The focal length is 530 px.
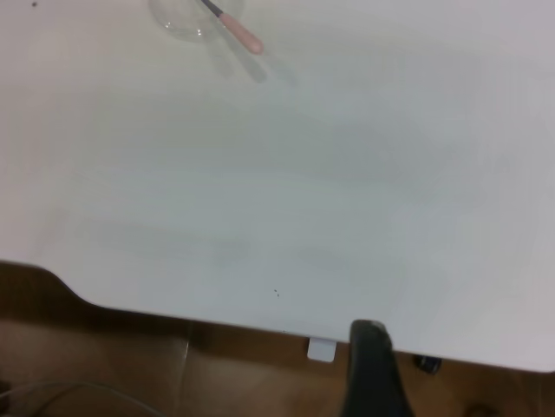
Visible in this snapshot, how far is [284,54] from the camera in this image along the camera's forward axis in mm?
482

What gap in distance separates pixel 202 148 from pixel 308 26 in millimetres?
153

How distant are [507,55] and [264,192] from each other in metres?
0.260

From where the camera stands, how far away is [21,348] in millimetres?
1131

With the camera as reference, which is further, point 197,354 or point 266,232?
point 197,354

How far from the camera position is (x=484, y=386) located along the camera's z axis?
1160mm

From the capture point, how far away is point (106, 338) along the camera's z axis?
3.731 feet

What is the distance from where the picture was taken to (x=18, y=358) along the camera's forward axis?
1.127 meters

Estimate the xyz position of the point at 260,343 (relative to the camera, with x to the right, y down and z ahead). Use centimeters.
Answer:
(-2.8, 28.2, 114.6)

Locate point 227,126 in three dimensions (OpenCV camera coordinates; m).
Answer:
(-0.040, -0.076, 0.462)

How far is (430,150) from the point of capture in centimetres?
46.4

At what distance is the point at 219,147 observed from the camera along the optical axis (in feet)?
1.500

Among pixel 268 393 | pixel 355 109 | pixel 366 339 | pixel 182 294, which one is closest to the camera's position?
pixel 366 339

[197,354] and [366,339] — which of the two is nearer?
[366,339]

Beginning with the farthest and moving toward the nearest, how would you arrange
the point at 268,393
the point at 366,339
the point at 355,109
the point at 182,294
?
the point at 268,393, the point at 355,109, the point at 182,294, the point at 366,339

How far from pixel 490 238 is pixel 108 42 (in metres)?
0.374

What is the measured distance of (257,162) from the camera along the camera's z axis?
1.492 ft

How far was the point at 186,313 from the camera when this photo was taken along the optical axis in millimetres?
421

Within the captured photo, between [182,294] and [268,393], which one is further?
[268,393]

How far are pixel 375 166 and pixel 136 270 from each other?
8.66 inches

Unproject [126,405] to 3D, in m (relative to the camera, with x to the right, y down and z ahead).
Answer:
(-0.307, 0.401, 1.112)

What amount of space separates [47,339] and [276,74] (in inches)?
35.70

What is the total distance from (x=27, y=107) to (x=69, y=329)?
793 millimetres
